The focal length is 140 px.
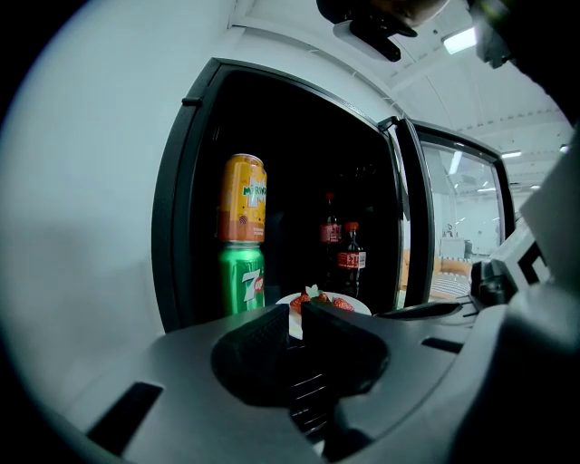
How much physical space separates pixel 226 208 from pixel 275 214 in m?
0.20

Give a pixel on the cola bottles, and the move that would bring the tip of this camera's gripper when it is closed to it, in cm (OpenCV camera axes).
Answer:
[351, 257], offset (10.3, -0.7, 13.6)

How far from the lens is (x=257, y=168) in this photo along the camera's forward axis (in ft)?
0.51

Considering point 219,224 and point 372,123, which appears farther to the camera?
point 372,123

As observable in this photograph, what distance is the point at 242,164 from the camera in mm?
144

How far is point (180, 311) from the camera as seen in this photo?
0.09m

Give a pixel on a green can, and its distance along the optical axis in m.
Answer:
(240, 277), 0.141 m

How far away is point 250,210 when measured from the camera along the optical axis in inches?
5.77

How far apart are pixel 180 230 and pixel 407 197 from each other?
36.3 centimetres

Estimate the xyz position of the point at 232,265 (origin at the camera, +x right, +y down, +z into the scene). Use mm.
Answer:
(-65, 34, 139)

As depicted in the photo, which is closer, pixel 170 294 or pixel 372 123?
pixel 170 294

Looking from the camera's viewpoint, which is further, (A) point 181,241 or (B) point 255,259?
(B) point 255,259

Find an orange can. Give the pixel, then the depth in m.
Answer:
(240, 198), 0.142 m

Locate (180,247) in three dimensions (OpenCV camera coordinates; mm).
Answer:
(-88, 11, 91)

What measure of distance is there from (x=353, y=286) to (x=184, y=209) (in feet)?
0.96

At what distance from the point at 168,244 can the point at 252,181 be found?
0.347 feet

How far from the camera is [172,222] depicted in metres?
0.09

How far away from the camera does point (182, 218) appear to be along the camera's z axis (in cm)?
9.2

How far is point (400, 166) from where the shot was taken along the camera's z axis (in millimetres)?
244

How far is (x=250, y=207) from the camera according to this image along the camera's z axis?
14.7cm
